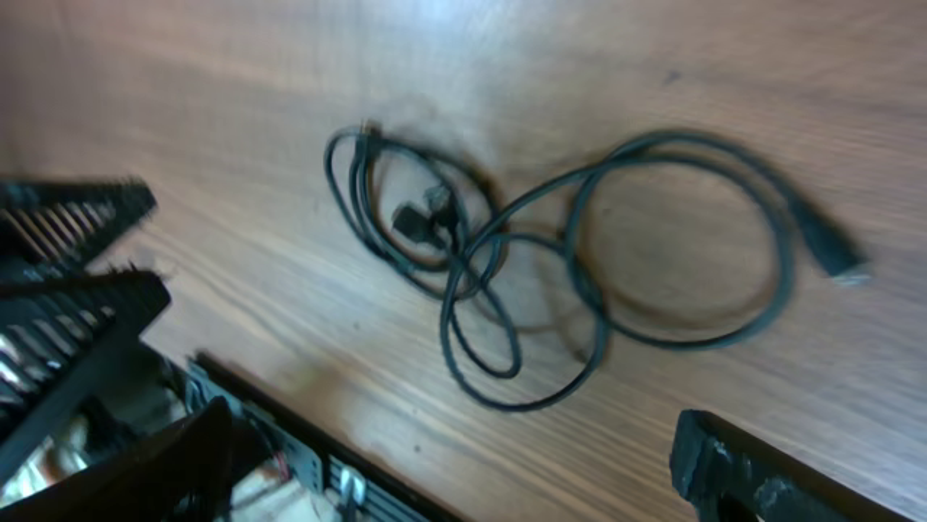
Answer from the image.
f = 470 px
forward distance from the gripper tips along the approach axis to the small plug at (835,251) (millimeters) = 124
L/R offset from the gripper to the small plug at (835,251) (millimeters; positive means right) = 171
